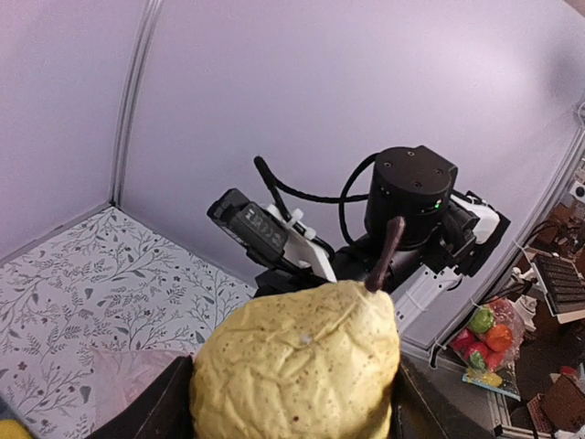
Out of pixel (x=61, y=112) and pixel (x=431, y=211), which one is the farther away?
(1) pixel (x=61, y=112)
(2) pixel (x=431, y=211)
1
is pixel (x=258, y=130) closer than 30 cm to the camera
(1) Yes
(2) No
2
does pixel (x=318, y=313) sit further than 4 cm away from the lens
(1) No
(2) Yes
2
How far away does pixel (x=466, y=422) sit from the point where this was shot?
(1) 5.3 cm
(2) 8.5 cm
1
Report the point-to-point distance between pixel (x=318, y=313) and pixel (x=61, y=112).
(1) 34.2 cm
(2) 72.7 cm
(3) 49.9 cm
2
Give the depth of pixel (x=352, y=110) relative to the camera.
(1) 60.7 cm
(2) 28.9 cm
1
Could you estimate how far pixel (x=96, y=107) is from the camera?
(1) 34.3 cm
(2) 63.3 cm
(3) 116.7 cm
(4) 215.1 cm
2
